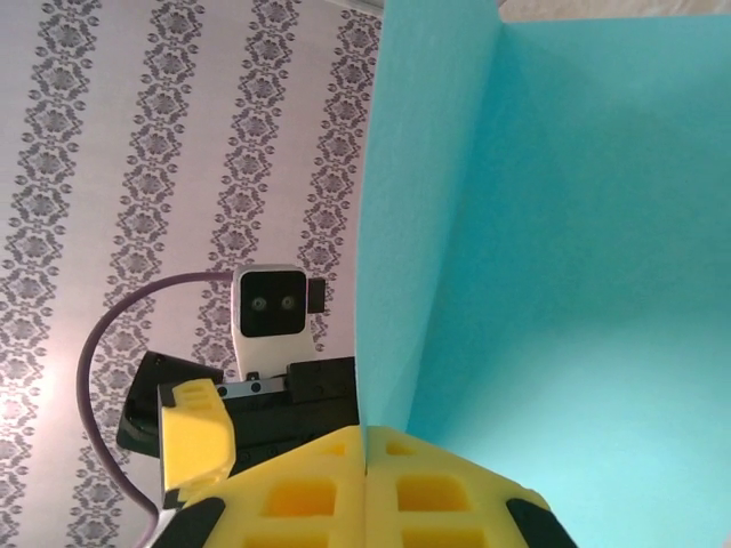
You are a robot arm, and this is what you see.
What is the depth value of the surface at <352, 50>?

70.9 cm

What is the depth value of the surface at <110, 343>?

67.4 cm

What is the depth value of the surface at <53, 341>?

65.2 cm

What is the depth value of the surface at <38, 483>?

66.6 cm

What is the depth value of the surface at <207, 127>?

67.1 cm

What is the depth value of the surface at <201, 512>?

6.0 cm

